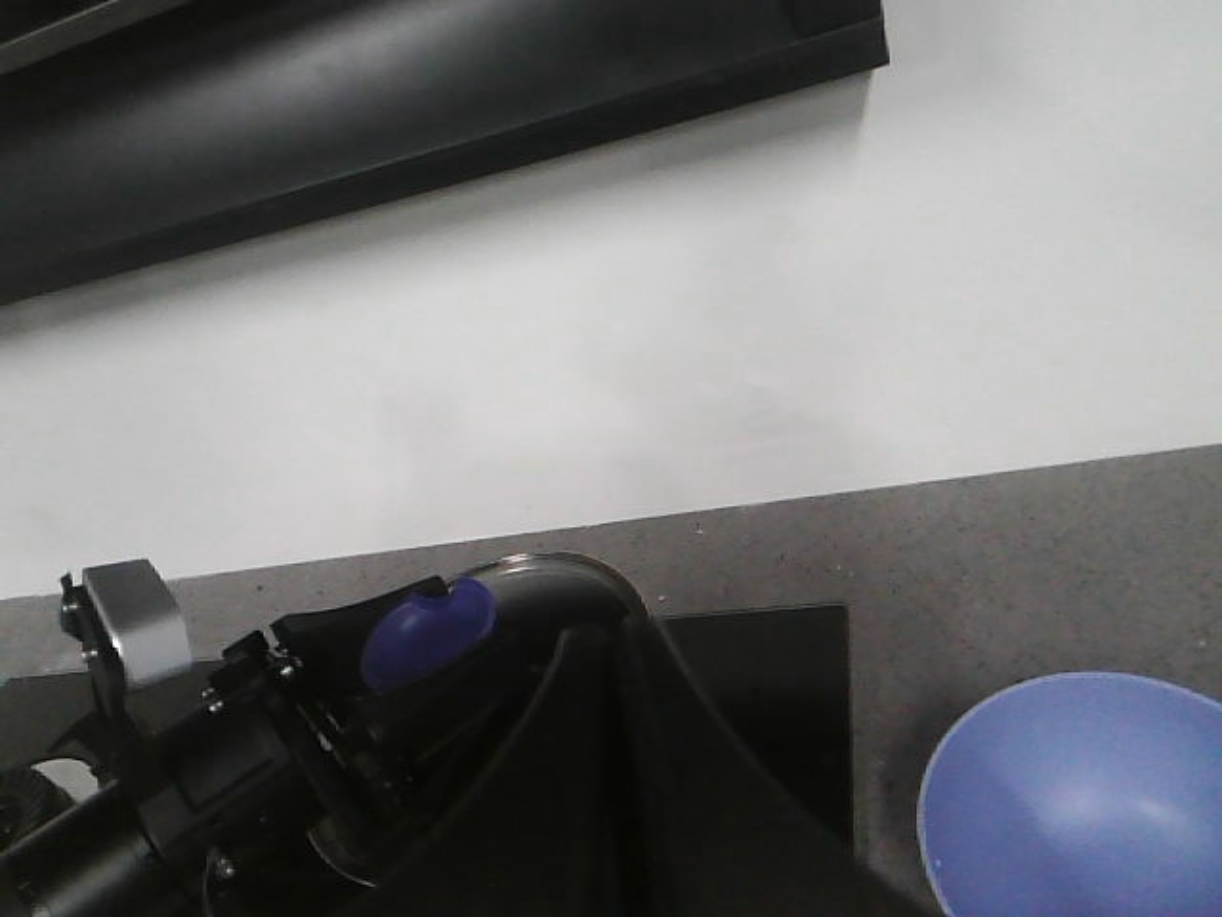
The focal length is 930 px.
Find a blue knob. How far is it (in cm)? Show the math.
Pixel: (430, 631)
Edges: (361, 667), (492, 596)
Apparent size = sqrt((492 - 361)^2 + (667 - 596)^2) = 149 px
Physical size: about 6.0 cm
Depth = focal length * physical size / apparent size = 930 * 6.0 / 149 = 37.4 cm
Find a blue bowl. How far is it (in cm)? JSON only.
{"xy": [1072, 793], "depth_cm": 41.3}
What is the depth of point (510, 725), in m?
0.384
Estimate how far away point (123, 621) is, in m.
0.345
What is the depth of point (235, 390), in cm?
67.3
